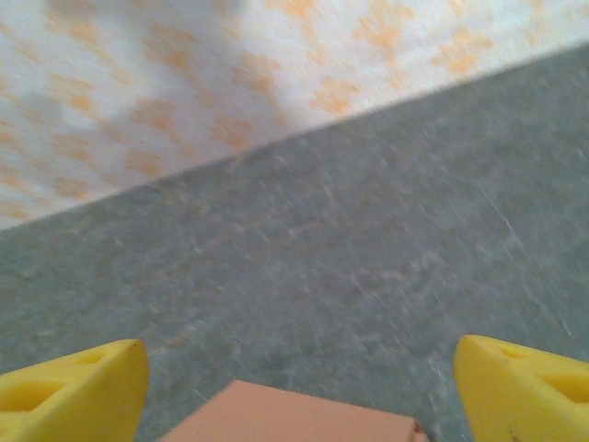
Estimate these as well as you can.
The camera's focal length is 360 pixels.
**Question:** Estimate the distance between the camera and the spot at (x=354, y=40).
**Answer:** 37.3 centimetres.

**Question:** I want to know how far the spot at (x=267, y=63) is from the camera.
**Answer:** 39.5 centimetres.

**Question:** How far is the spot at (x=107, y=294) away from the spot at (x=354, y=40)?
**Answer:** 41.5 centimetres.

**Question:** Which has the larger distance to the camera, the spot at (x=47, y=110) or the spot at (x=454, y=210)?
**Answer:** The spot at (x=47, y=110).

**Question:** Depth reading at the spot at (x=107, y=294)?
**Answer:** 44.6 centimetres.

